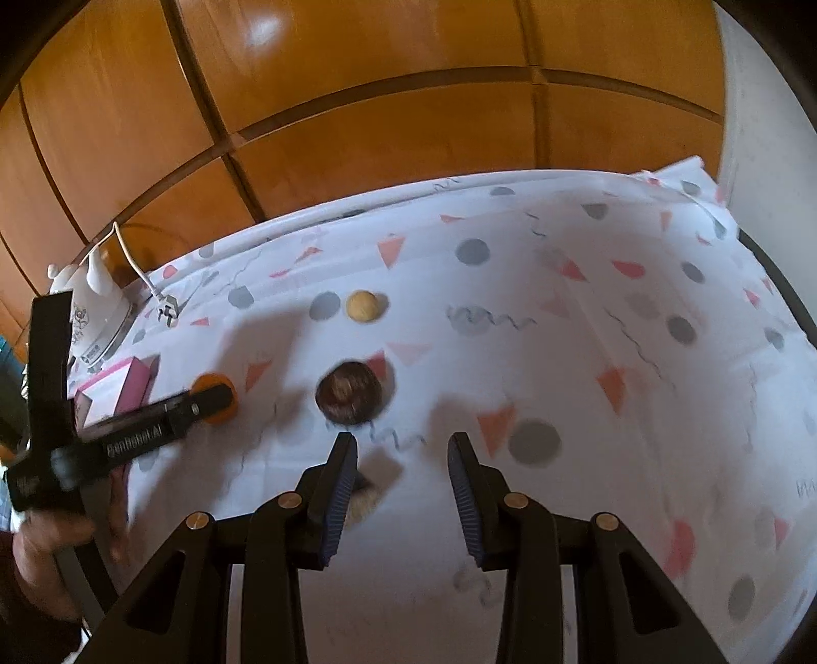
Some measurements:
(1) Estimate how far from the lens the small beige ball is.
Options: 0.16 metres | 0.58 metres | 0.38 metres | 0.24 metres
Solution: 0.24 metres
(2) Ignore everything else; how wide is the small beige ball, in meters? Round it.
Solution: 0.03 metres
